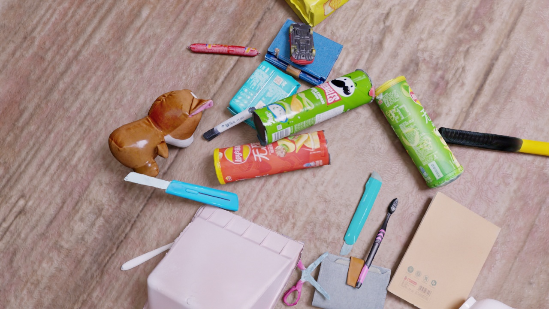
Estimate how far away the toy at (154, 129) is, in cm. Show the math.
Opposite edges: (123, 164), (195, 96)
True span ≈ 19.1 cm
Span in pixels = √((195 - 123)² + (164 - 96)²) = 99 px
Focal length ≈ 390 px
Distance = focal length · true span / span in pixels = 390 · 19.1 / 99 = 75.2 cm
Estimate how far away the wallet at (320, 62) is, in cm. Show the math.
Opposite edges: (275, 37), (332, 67)
True span ≈ 13.2 cm
Span in pixels = √((332 - 275)² + (67 - 37)²) = 64 px
Distance = focal length · true span / span in pixels = 390 · 13.2 / 64 = 80.4 cm
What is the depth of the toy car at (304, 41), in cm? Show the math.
Opposite edges: (301, 22), (303, 64)
True span ≈ 8.2 cm
Span in pixels = √((303 - 301)² + (64 - 22)²) = 42 px
Distance = focal length · true span / span in pixels = 390 · 8.2 / 42 = 76.1 cm
